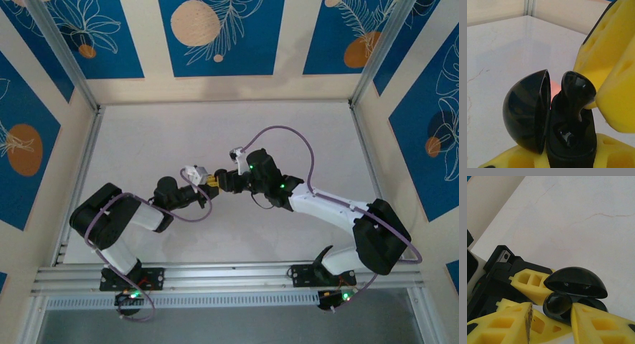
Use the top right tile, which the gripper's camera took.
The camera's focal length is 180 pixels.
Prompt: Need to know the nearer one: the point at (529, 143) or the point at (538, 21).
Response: The point at (529, 143), I think.

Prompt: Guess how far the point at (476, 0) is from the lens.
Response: 58.2 centimeters or so.

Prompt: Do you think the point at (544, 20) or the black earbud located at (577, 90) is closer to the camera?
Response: The black earbud located at (577, 90) is closer.

